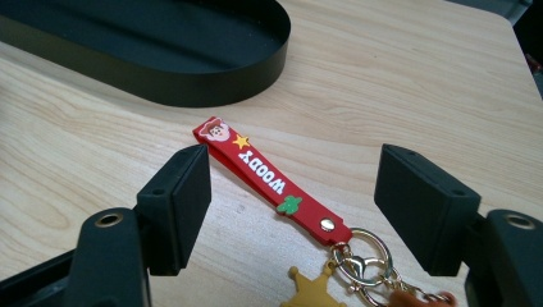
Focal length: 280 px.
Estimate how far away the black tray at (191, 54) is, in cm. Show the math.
Actual span ≈ 19.1 cm
Opposite edges: (35, 53), (284, 53)
Span in the image = 284 - 35 = 249 px
Distance = focal length × actual span / span in the image = 280 × 19.1 / 249 = 21.5 cm
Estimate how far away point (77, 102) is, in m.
0.19
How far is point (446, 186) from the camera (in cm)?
7.0
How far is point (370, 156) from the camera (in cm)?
18.8
